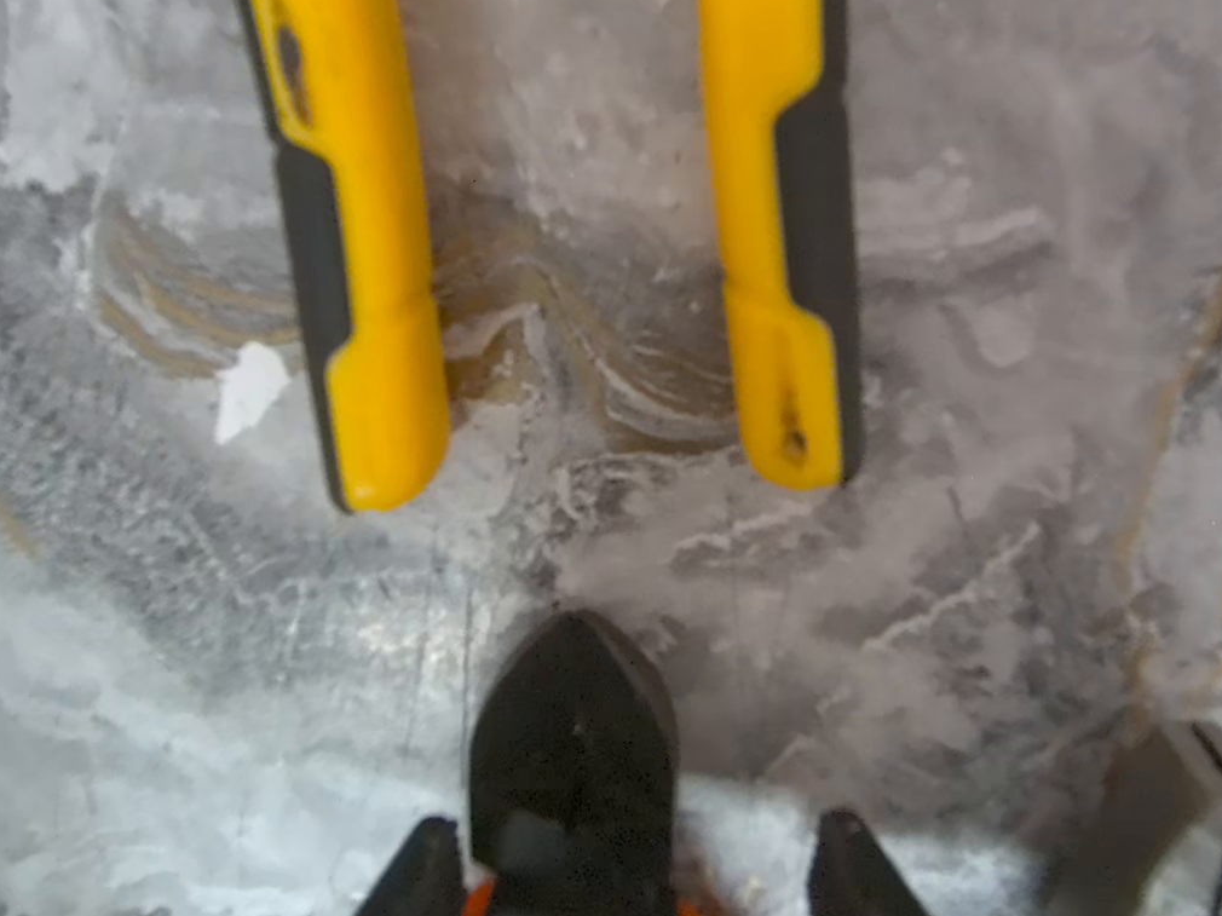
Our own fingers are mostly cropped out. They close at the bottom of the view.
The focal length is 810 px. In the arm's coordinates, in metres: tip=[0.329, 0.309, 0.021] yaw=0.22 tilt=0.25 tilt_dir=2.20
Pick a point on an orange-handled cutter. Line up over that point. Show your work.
Orange-handled cutter: at (572, 753)
Going straight down, the gripper lands at: (652, 866)
Gap right in the image ≈ -0.009 m
Gap up in the image ≈ 0.016 m
Image right, in the arm's axes = (cos(yaw), sin(yaw)) = (cos(0.22), sin(0.22)) = (0.976, 0.218)
Image up, in the arm's axes = (-sin(yaw), cos(yaw)) = (-0.218, 0.976)
Move = gap right × image right + gap up × image up = -0.009 × (0.976, 0.218) + 0.016 × (-0.218, 0.976) = (-0.012, 0.014) m
New position = tip + move = (0.329, 0.309) + (-0.012, 0.014) = (0.317, 0.323) m
Distance to move = √((-0.012)² + 0.014²) = 0.018 m
Lined up already (within 0.02 m)? 0.018 < 0.02, so yes
